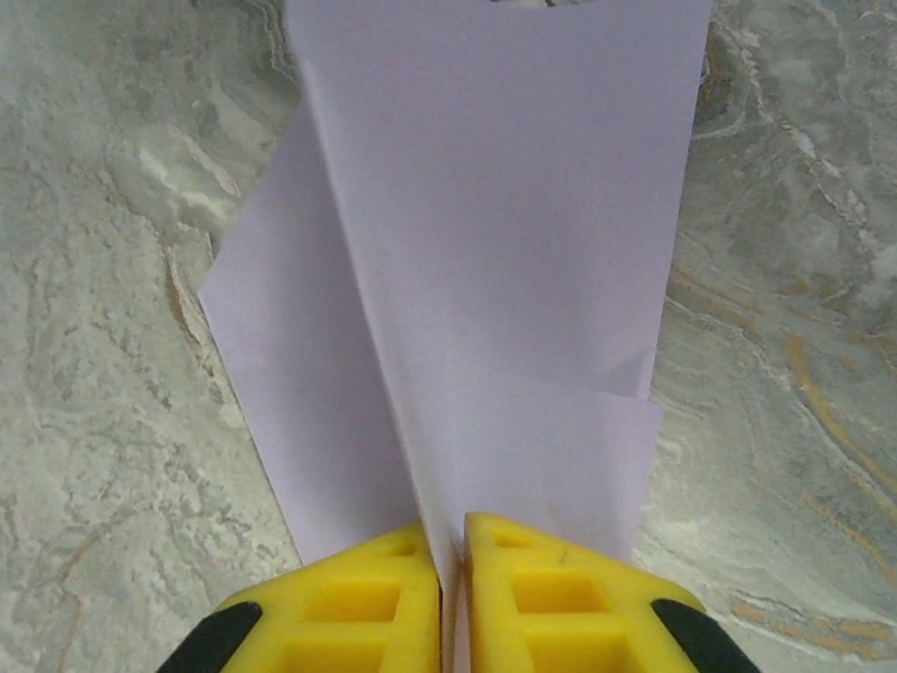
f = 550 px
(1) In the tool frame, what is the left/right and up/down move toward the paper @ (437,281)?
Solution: 0.4 cm left, then 3.3 cm up
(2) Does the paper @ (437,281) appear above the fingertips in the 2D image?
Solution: yes
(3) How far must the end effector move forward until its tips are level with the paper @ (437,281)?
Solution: 4.1 cm
